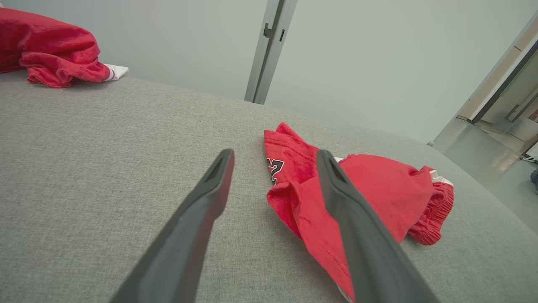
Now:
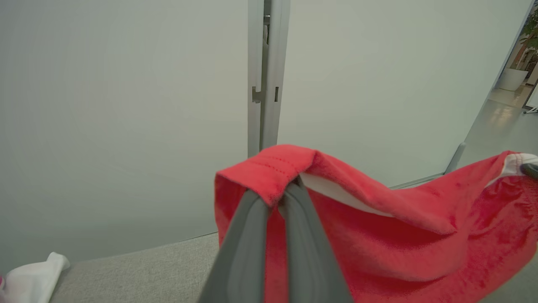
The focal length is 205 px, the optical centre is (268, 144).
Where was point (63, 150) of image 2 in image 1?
[128, 27]
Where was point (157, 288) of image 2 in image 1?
[180, 89]
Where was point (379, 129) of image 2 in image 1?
[355, 94]
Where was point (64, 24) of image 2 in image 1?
out of view
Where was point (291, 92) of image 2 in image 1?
[293, 38]
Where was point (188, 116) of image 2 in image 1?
[216, 31]
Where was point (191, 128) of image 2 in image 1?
[215, 40]
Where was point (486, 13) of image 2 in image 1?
[470, 24]
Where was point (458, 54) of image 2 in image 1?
[437, 52]
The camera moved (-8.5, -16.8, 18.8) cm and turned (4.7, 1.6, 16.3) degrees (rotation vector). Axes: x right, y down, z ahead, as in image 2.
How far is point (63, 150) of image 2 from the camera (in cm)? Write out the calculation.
Match in image 1: (128, 27)
Lens distortion: too large to triangulate
Depth by eye ≈ 37.7 cm
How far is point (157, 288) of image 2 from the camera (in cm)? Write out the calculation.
Match in image 1: (180, 89)
Lens distortion: small
Corrected for the turn = (180, 89) rotated by (-4.7, -1.6, -16.3) degrees = (165, 133)
Disparity in y = 133 - 288 = -155 px
Pixels from centre = 133 - 144 = -11 px
Depth = (focal length * move down - pixels from centre * move ahead) / disparity = (205 * (-16.8) - (-11) * 18.8) / (-155) = (-3444 - (-206.8)) / (-155) = -3237.2 / (-155) = 20.9 cm
